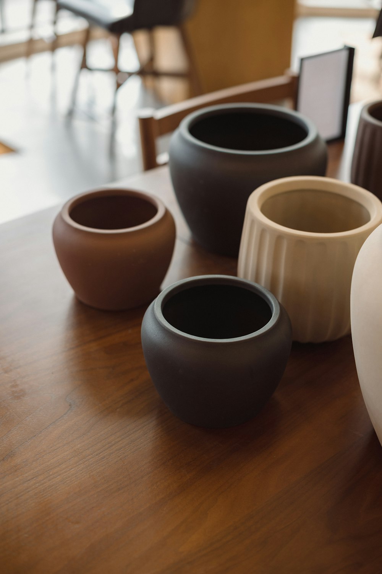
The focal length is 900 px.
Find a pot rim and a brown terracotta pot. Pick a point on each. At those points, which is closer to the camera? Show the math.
Pot rim: pixel (254, 108), depth: about 137.7 cm
Brown terracotta pot: pixel (114, 246), depth: about 116.3 cm
Comparison: 116.3 < 137.7
Closer: brown terracotta pot
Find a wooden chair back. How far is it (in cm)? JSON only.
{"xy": [224, 96], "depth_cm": 170.3}
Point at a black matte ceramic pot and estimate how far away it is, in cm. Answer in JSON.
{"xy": [237, 164], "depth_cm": 123.4}
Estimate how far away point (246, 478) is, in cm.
103.0
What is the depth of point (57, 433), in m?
1.08
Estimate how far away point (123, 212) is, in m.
1.29
